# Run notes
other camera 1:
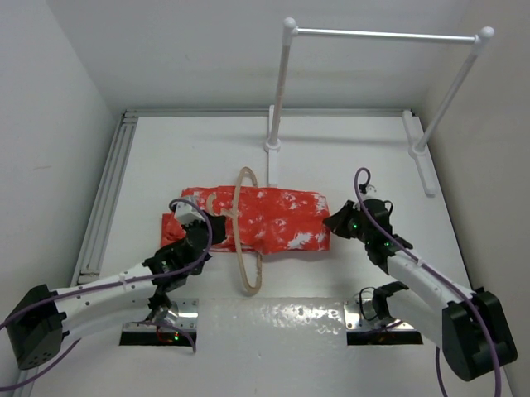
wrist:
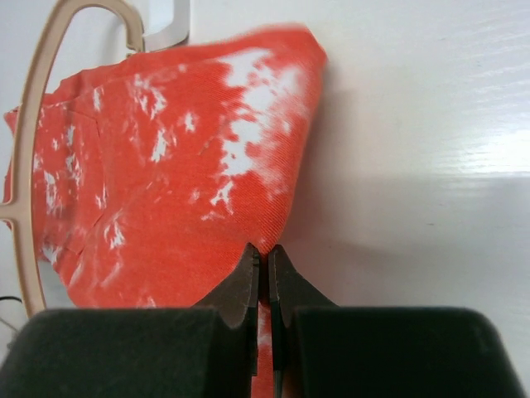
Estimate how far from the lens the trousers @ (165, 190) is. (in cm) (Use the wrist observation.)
I'd say 19.7 centimeters.
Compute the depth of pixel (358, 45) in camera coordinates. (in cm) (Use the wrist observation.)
Close to 19.1 centimeters.
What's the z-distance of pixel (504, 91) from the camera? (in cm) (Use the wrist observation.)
Estimated at 15.3 centimeters.
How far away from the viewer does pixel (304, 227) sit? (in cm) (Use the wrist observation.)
About 21.6 centimeters.
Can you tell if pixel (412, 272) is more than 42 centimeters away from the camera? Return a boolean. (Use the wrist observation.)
false
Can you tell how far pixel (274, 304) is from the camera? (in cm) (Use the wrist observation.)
Pixel (274, 304) sits about 8.2 centimeters away.
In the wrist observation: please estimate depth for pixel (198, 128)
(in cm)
Its depth is about 18.8 centimeters.
